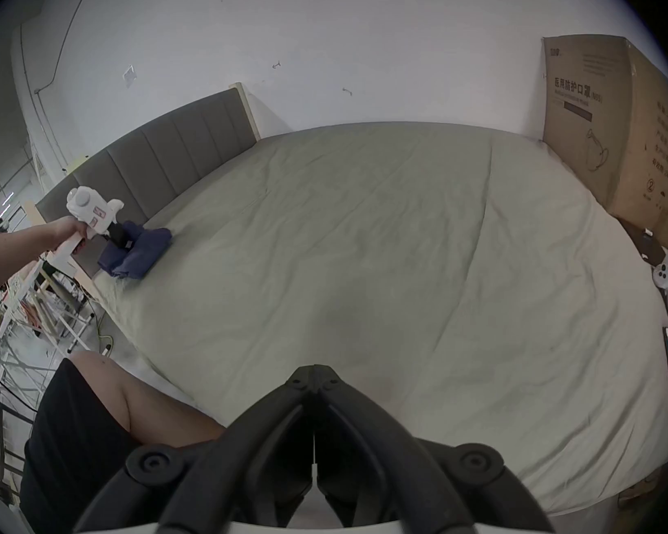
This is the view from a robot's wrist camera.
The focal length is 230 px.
Prompt: Identify whichever of point column 335, row 176 and point column 382, row 359 lies farther from the camera. Use a full sentence.
Response: Measured from the camera, the farther of point column 335, row 176 and point column 382, row 359 is point column 335, row 176.

Prompt: Please tell me the depth of point column 504, row 301 as seen from the camera. Use a full sentence.
Response: The photo places point column 504, row 301 at a depth of 236 mm.

Prompt: I want the one farther from the camera, point column 195, row 450 or point column 444, row 297. Use a full sentence.
Response: Looking at point column 195, row 450 and point column 444, row 297, the one further back is point column 444, row 297.

Prompt: In this image, which is closer: point column 239, row 269 or point column 135, row 234? Use a full sentence.
Response: Comparing how far point column 239, row 269 and point column 135, row 234 are from the camera, the nearer is point column 239, row 269.

Prompt: In the actual world, point column 444, row 297 is how far from point column 135, row 234? Use a full sentence.
Response: The segment joining point column 444, row 297 and point column 135, row 234 has a length of 683 mm.

